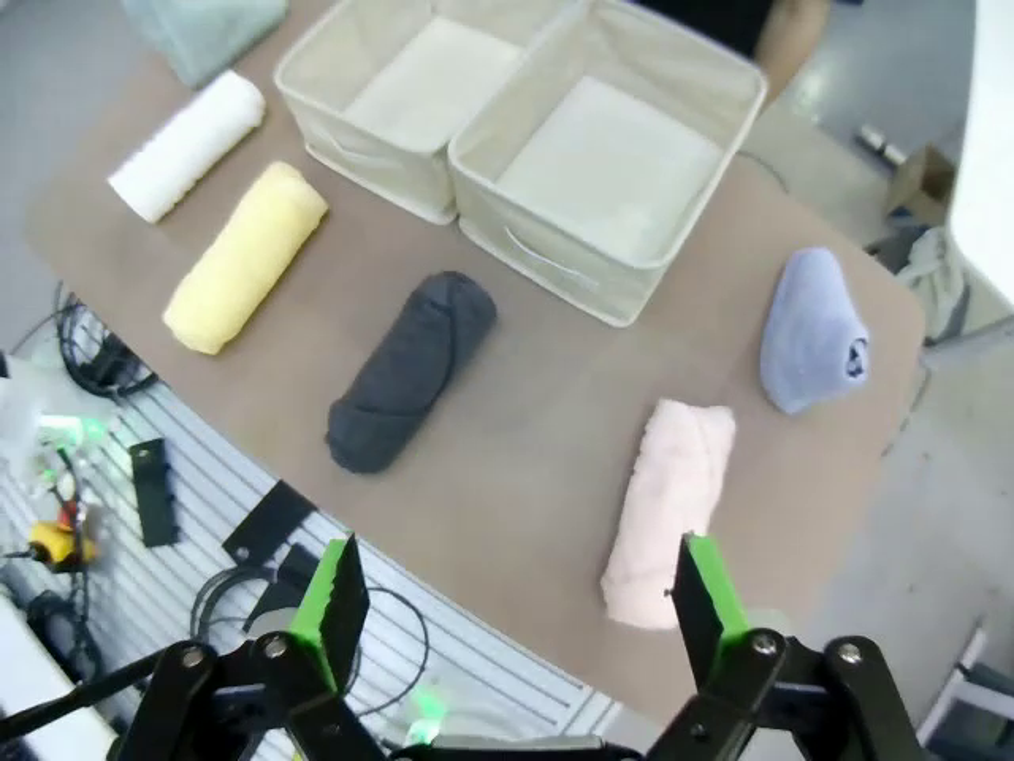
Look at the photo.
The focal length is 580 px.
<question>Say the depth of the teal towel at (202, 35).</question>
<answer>58.4 cm</answer>
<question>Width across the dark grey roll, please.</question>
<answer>7.4 cm</answer>
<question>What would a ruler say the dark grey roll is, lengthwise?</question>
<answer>20.9 cm</answer>
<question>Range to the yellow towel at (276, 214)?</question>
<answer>54.7 cm</answer>
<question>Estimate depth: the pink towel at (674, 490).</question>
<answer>49.4 cm</answer>
